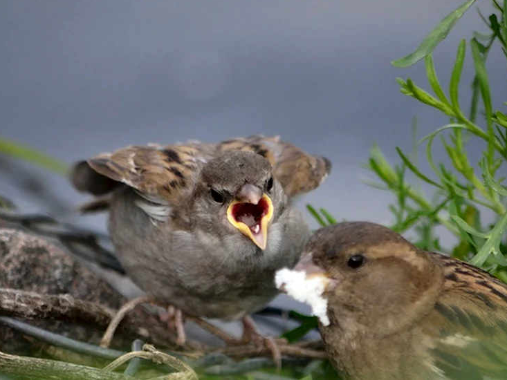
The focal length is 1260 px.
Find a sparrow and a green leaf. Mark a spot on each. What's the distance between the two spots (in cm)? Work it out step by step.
Sparrow: at (205, 220), depth: about 50.2 cm
Green leaf: at (14, 152), depth: about 58.8 cm
Gap across the image: about 9.9 cm
Depth gap = 58.8 - 50.2 = 8.6 cm
Straight-line distance = sqrt(gap across the image^2 + depth gap^2) = sqrt(9.9^2 + 8.6^2) = 13.1 cm
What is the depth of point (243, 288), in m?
0.497
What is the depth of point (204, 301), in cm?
50.2
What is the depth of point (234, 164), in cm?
49.0
